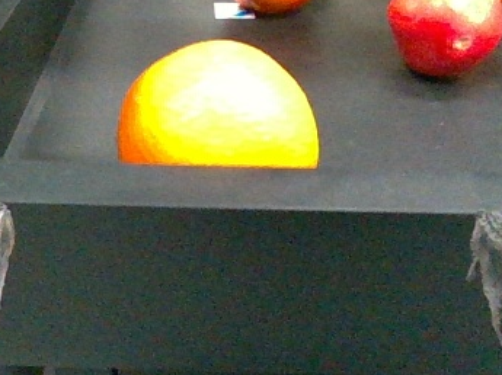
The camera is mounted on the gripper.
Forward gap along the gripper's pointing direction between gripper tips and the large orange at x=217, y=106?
11.7cm

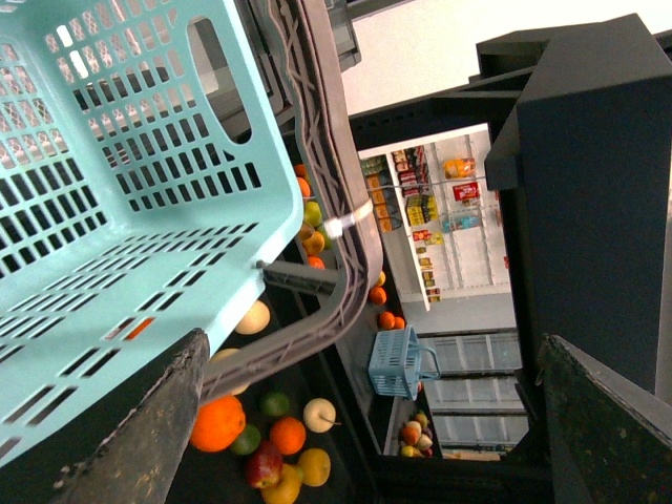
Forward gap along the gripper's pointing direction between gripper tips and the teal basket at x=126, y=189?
32.6cm

